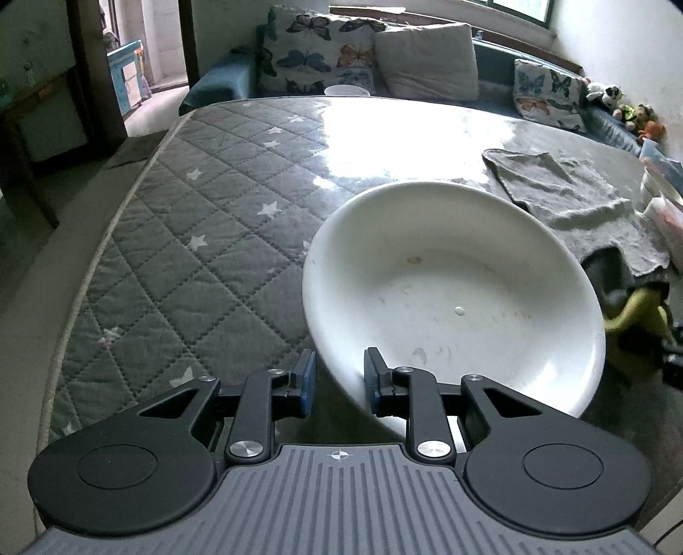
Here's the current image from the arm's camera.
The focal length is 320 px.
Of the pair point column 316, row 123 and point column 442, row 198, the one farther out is point column 316, row 123.
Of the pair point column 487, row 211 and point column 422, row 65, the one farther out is point column 422, row 65.
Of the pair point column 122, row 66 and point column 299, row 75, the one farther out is point column 122, row 66.
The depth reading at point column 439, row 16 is 1.7 m.
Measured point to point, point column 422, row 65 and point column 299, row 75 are 0.7 m apart.
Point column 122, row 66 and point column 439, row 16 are 2.7 m apart.
